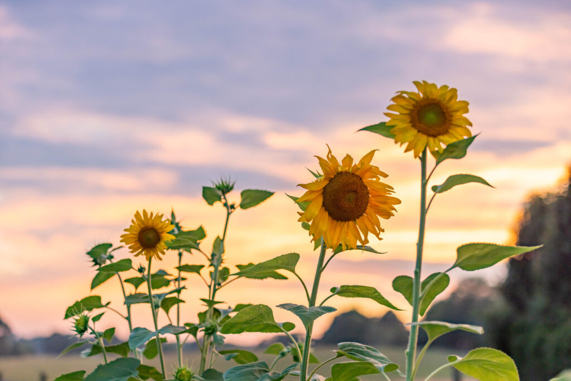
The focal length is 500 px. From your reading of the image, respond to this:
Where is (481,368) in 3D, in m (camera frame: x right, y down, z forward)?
(0.49, 0.44, 1.24)

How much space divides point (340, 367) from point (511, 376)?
1.37ft

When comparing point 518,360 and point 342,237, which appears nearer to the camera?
point 342,237

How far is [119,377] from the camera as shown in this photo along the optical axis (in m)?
1.78

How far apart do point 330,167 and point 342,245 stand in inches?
8.6

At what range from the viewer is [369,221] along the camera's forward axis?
1363 mm

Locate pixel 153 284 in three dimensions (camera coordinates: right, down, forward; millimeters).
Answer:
(-568, 406, 2139)

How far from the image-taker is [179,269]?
202cm

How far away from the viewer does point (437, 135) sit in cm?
117

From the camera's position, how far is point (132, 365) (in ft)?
5.94

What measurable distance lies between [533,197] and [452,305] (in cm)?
370

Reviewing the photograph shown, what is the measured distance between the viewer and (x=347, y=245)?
4.51ft

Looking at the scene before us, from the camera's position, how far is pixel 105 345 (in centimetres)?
222

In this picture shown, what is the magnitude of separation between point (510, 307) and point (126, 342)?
1250 cm

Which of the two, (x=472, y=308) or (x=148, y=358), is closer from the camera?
(x=148, y=358)

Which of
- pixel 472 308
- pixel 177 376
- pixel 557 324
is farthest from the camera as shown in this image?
pixel 472 308

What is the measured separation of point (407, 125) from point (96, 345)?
166 centimetres

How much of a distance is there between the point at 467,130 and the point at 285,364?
4.39 feet

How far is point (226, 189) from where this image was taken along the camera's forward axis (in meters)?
1.95

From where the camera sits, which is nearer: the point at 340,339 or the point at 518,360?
the point at 340,339

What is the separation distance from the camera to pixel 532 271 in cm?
1284

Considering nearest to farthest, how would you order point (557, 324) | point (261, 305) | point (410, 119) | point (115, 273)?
point (410, 119), point (261, 305), point (115, 273), point (557, 324)

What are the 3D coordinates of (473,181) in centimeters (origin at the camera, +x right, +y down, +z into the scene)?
(42, -2, 110)
